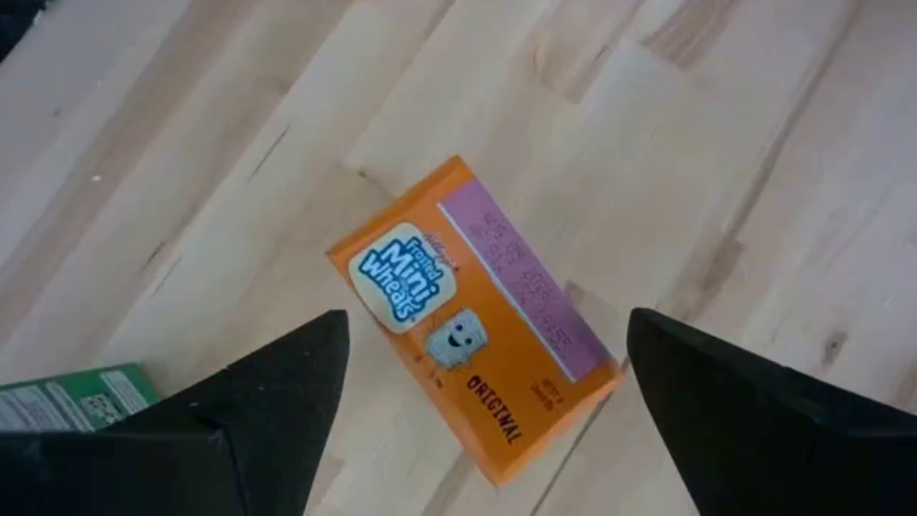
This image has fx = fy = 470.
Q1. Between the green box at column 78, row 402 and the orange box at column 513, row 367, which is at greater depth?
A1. The green box, it's more distant.

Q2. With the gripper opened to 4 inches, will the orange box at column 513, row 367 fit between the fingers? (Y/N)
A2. Y

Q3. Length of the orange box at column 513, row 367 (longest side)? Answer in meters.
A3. 0.067 meters end to end.

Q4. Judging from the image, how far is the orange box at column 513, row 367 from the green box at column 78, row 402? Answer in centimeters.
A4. approx 18.0 centimeters

